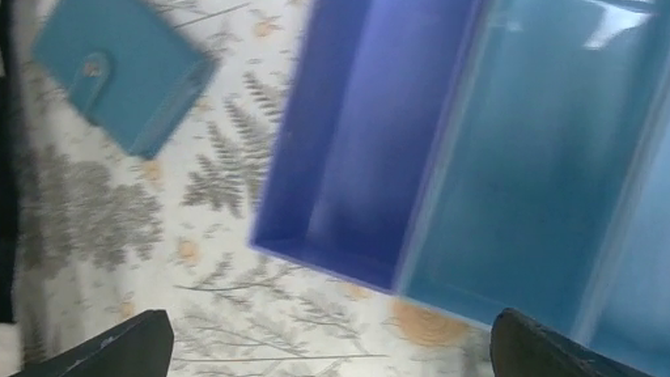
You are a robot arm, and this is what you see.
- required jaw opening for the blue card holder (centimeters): 7.5
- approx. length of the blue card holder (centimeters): 10.8
